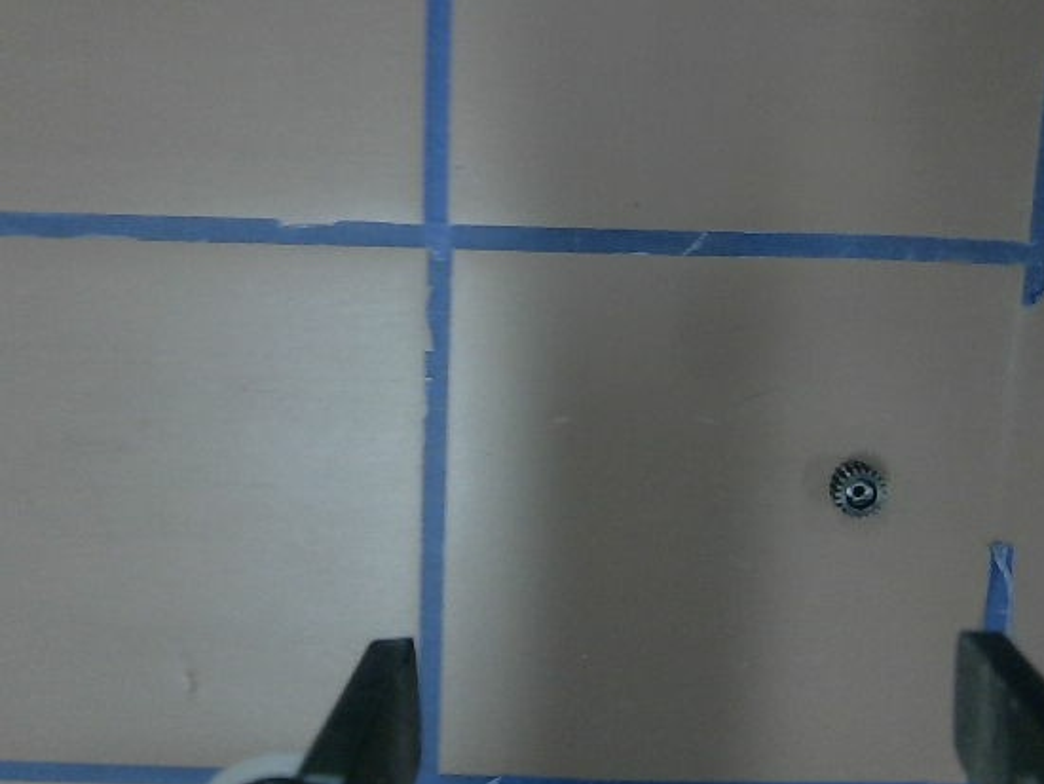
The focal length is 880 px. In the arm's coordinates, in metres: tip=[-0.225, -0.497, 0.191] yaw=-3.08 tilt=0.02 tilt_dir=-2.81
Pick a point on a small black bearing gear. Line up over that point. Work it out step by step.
Small black bearing gear: at (858, 485)
Going straight down, the gripper lands at: (639, 422)
Offset right in the image: about 0.091 m
Offset up in the image: about -0.029 m
Image right, in the arm's axes = (cos(yaw), sin(yaw)) = (cos(-3.08), sin(-3.08)) = (-0.998, -0.062)
Image up, in the arm's axes = (-sin(yaw), cos(yaw)) = (0.062, -0.998)
Move = offset right * image right + offset up * image up = 0.091 * (-0.998, -0.062) + (-0.029) * (0.062, -0.998) = (-0.093, 0.023) m
Goal = tip + move = (-0.225, -0.497) + (-0.093, 0.023) = (-0.318, -0.474) m
Length of the move = sqrt((-0.093)^2 + 0.023^2) = 0.096 m
Lined up before moving (within 0.02 m)? 0.096 >= 0.02, so no
